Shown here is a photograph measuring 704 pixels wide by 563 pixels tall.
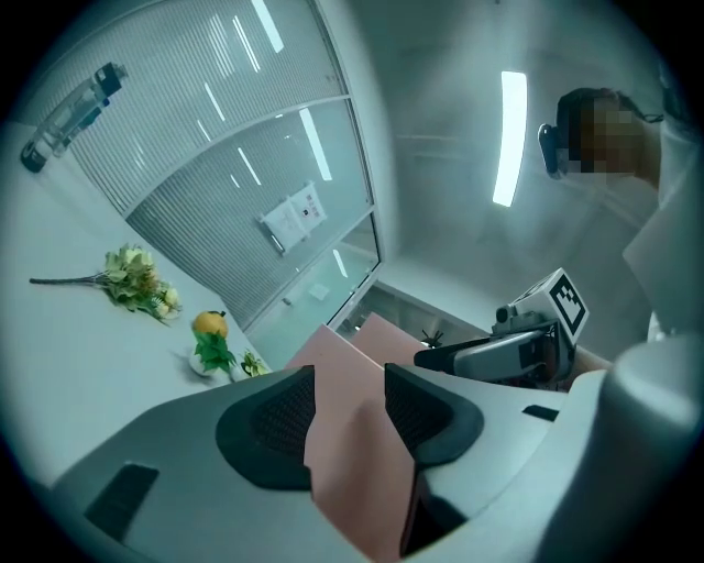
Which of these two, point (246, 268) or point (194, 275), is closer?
point (194, 275)

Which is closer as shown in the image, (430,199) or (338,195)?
(338,195)

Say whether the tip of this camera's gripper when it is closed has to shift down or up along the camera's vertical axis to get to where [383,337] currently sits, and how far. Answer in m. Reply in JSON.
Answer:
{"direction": "down", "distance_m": 0.039}

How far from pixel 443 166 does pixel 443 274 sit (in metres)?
1.492

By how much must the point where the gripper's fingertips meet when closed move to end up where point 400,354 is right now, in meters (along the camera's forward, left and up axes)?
(0.153, -0.079, -0.065)

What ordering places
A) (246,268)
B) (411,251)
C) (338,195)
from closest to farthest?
(246,268) < (338,195) < (411,251)

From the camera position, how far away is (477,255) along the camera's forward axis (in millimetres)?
2309

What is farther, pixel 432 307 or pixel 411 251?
pixel 411 251

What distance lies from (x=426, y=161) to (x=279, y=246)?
2.036m

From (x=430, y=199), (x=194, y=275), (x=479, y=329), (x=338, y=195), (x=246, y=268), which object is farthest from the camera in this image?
(x=430, y=199)

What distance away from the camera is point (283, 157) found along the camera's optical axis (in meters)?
0.887

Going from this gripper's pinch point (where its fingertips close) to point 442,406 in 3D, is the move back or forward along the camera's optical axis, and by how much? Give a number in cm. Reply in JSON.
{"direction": "back", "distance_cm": 6.0}

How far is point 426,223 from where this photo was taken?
2.512 metres

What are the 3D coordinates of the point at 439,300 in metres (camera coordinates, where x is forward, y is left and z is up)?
(2.104, -1.230, -0.218)

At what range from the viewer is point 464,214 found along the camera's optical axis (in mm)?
1949

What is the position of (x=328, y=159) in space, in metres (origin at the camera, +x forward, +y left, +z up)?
(1.132, 0.166, 0.993)

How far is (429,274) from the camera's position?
7.802ft

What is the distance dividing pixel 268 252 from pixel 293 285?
381mm

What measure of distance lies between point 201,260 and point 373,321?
1.067 m

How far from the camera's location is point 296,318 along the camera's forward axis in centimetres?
228.3

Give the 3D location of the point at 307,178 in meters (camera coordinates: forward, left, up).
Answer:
(1.091, 0.310, 0.789)

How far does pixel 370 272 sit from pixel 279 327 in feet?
5.074

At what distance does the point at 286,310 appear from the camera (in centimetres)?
240.2

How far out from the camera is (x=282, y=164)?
0.906m

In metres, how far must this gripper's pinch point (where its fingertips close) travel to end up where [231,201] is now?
1.117

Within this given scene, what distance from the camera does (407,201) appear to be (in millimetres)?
2301

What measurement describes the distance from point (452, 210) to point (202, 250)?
2741 mm
